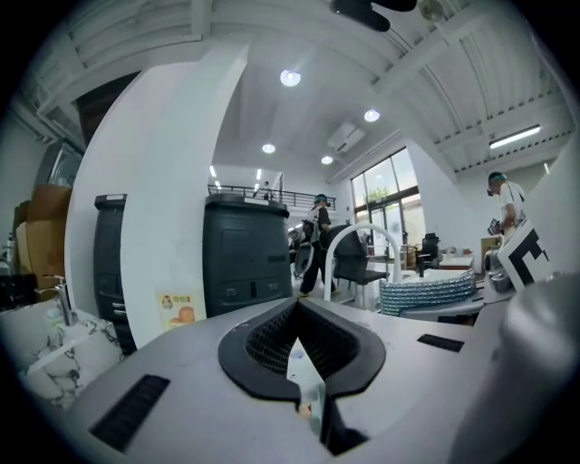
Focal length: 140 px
How much distance separates the camera from the spot at 384,159? 4.42 meters
Check whether the spot at 286,161 lies at a greater depth than the spot at 384,230. Write 1 for yes and 0 for no. 1
Taking depth into account, what's the distance between the spot at 410,236 and the spot at 384,159? 3.13 meters
